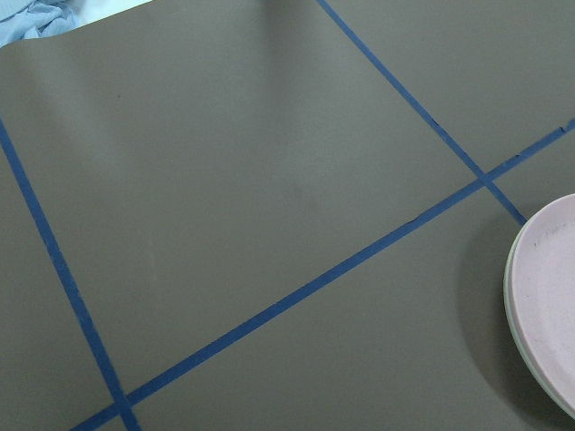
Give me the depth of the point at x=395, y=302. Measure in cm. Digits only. 38.2
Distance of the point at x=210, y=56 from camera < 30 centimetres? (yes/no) No.
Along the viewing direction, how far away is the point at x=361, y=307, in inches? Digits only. 14.9
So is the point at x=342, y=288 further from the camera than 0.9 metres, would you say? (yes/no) No.
